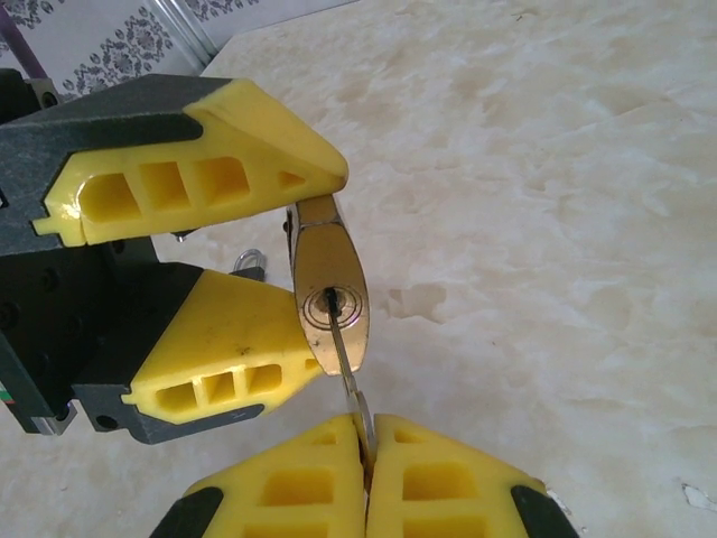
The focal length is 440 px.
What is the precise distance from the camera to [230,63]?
66.8 cm

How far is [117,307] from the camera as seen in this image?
142mm

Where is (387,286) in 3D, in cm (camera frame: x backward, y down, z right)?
(-29.4, 0.8, 1.9)

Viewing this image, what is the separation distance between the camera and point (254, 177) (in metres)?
0.097

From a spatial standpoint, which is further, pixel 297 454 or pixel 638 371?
pixel 638 371

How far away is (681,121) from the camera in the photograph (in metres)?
0.266

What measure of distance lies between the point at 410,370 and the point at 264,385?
13.6 centimetres

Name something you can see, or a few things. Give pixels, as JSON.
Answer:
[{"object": "thin silvery key", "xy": [345, 376]}]

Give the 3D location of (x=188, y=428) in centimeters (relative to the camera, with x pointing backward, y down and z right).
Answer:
(-12.8, 4.5, -5.0)

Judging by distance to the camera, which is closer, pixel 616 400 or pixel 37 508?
pixel 616 400

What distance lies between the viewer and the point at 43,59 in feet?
1.960

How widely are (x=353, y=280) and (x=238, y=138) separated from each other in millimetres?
41

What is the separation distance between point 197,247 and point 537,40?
35.4 cm

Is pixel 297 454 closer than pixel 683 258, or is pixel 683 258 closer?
pixel 297 454

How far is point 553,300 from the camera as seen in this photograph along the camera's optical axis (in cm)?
23.8

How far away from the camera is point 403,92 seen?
41.6 cm

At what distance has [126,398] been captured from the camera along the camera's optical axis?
4.61 inches

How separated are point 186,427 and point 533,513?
10.2 cm
